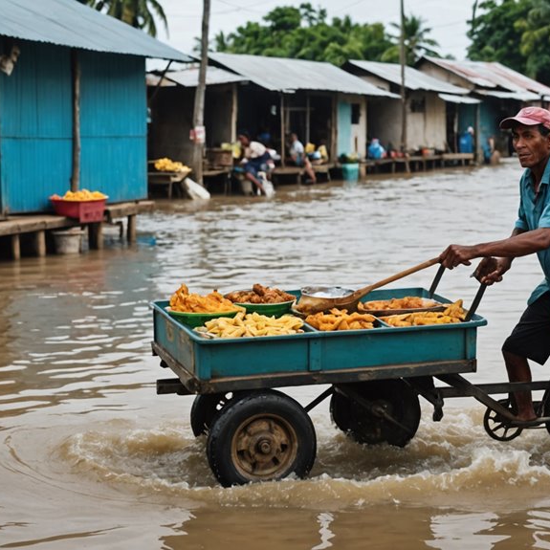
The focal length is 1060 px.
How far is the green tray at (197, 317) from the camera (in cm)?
563.3
